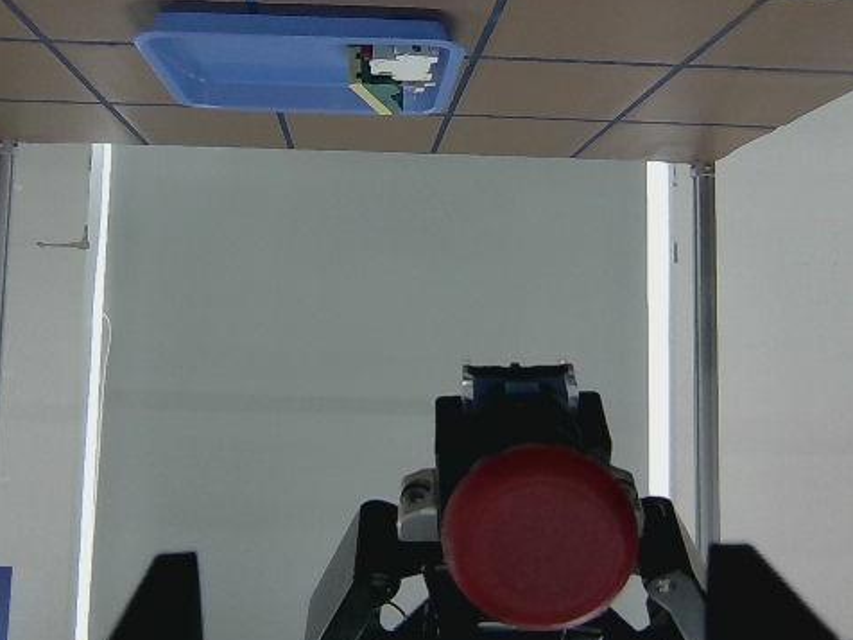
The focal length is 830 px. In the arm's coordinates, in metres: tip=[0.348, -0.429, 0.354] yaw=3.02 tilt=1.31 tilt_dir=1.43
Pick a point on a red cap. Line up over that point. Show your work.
Red cap: at (540, 526)
Going straight down, the gripper lands: above the image
Offset right in the image ≈ 0.022 m
Offset up in the image ≈ -0.024 m
Image right, in the arm's axes = (cos(yaw), sin(yaw)) = (cos(3.02), sin(3.02)) = (-0.993, 0.121)
Image up, in the arm's axes = (-sin(yaw), cos(yaw)) = (-0.121, -0.993)
Move = offset right * image right + offset up * image up = 0.022 * (-0.993, 0.121) + (-0.024) * (-0.121, -0.993) = (-0.019, 0.026) m
Goal = tip + move = (0.348, -0.429) + (-0.019, 0.026) = (0.329, -0.403) m
Distance to move = sqrt((-0.019)^2 + 0.026^2) = 0.032 m
Already lined up (within 0.02 m)? 0.032 >= 0.02, so no
